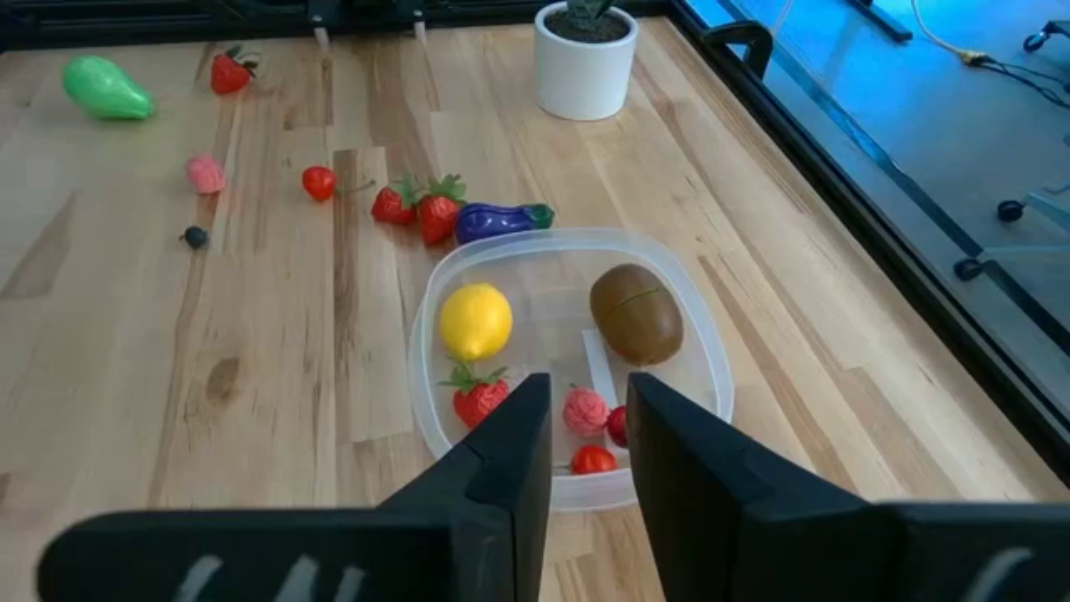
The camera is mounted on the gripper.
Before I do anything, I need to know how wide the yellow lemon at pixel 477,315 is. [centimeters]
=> 4.4 cm
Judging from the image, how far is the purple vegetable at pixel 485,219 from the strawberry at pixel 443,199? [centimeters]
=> 3.6 cm
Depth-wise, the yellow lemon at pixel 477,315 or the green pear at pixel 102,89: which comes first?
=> the yellow lemon
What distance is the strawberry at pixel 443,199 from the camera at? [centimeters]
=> 40.0 cm
